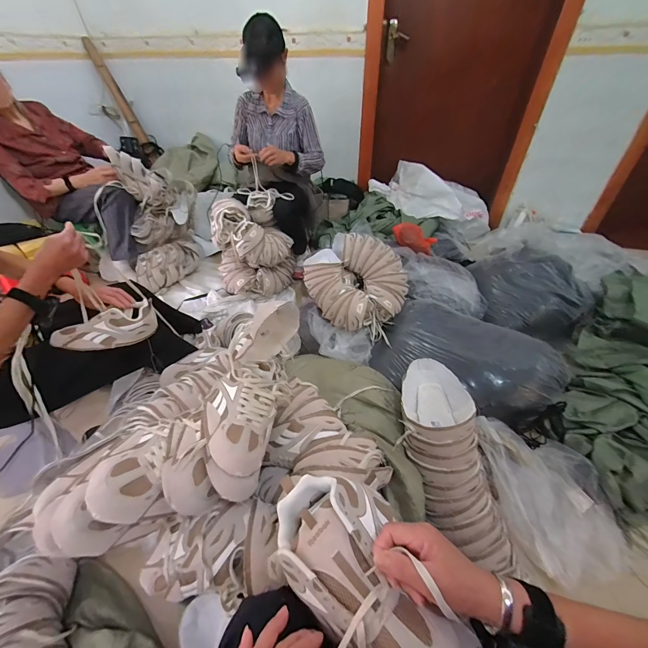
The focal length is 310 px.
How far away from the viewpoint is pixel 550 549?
0.695 meters

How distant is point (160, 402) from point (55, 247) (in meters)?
0.376

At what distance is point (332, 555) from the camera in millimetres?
355

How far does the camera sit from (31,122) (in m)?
1.378

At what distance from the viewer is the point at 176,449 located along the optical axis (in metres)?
0.521

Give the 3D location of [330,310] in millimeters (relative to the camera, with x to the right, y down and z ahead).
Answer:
(24, -48, 1132)

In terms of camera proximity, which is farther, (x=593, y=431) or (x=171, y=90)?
(x=171, y=90)

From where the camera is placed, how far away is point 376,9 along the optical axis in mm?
1373

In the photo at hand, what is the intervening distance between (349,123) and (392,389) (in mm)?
1550

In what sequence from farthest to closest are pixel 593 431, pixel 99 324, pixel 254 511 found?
pixel 593 431 → pixel 99 324 → pixel 254 511

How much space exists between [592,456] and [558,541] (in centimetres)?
26.4

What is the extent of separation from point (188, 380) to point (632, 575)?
43.93 inches

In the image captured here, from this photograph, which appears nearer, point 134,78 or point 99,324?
point 99,324

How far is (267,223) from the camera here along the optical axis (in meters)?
1.383

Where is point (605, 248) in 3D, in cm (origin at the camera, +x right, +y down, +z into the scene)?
(116.2, -30.9, 127.0)

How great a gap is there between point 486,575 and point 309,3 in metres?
2.151

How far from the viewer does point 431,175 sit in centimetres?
179.8

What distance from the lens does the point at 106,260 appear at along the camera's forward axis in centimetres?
152.9

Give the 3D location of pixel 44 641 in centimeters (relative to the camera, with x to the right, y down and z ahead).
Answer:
(-49.2, 55.9, 54.3)

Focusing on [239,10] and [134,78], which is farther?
[134,78]

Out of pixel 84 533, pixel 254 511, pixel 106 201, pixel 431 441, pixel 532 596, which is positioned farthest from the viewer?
pixel 106 201

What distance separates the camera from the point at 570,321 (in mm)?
1208

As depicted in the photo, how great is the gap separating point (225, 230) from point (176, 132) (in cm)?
129.1
